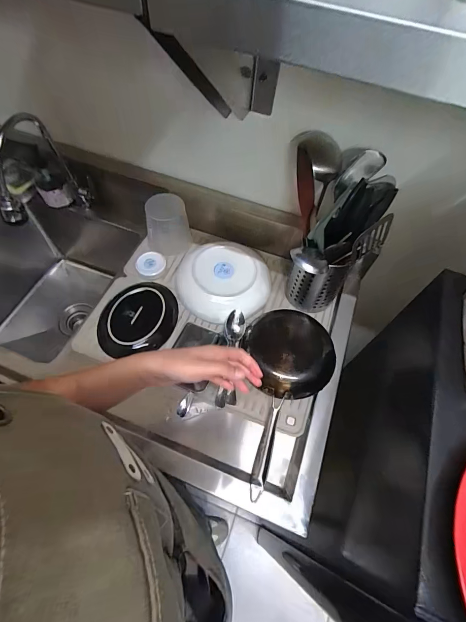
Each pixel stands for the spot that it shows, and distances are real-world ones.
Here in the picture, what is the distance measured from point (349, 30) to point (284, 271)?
62.8 cm

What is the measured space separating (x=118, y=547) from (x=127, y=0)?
0.415 m

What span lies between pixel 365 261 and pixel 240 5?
61.0 centimetres

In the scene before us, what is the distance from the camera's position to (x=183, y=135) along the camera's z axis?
672mm

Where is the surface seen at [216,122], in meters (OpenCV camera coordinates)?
(-0.032, -0.370, 0.605)

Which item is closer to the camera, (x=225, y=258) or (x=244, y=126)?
(x=244, y=126)

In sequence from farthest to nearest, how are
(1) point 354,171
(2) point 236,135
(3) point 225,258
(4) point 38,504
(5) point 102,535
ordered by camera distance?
1. (3) point 225,258
2. (2) point 236,135
3. (1) point 354,171
4. (5) point 102,535
5. (4) point 38,504

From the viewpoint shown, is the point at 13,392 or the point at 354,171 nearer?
the point at 13,392

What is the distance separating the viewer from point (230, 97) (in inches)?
21.92

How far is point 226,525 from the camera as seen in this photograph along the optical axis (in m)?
1.215

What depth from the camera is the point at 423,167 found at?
0.551m

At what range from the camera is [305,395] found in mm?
620

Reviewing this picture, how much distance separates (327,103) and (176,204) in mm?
375

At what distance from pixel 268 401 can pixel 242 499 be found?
181mm

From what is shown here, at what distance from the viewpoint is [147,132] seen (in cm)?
69.5

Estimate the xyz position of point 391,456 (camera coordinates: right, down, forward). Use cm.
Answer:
(30.6, 27.9, 61.3)

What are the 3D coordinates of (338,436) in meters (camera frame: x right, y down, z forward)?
(0.226, 0.267, 0.680)

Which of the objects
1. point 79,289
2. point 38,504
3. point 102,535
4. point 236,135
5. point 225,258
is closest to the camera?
point 38,504

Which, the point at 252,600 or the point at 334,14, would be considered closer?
the point at 334,14

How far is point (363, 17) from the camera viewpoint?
0.682 ft

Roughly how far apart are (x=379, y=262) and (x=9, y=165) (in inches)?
39.70

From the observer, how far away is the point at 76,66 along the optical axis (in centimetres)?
58.4

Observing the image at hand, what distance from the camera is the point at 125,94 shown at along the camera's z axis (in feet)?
1.984
